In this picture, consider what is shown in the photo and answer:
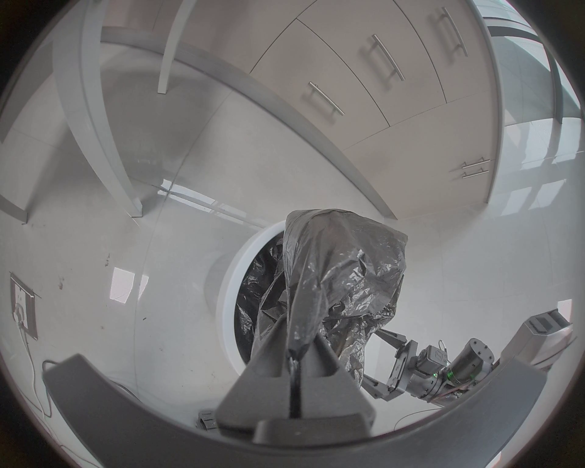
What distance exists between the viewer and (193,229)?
32.0 cm

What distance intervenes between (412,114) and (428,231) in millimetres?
815

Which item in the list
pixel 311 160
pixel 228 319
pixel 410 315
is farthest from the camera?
pixel 410 315

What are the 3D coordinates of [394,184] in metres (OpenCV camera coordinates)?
(0.541, -0.261, 0.722)

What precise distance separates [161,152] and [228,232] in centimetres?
26.0

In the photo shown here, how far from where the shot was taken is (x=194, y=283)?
0.302 metres

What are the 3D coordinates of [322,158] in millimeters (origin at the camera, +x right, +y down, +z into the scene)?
(146, -361, 704)

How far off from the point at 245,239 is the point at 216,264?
3.88 inches

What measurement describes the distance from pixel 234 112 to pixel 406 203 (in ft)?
3.370

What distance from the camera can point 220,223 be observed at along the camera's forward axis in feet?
1.194

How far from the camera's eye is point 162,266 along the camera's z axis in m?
0.264

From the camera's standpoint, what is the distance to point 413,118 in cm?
37.5

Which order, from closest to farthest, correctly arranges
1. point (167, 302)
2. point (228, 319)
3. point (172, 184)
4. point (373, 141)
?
1. point (228, 319)
2. point (167, 302)
3. point (172, 184)
4. point (373, 141)

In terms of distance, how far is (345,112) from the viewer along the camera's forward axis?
1.423 feet

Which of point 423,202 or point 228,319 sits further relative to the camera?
point 423,202

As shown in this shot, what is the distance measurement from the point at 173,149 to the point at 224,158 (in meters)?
0.136

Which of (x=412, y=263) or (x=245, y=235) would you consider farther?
(x=412, y=263)

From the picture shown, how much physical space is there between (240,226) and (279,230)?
0.256m

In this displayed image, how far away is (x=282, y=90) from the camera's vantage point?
393 millimetres

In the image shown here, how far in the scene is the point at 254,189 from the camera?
1.446 feet

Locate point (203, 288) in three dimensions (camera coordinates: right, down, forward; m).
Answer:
(-0.198, 0.122, 0.312)

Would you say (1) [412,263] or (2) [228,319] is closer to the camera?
(2) [228,319]

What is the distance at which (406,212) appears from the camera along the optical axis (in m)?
0.936
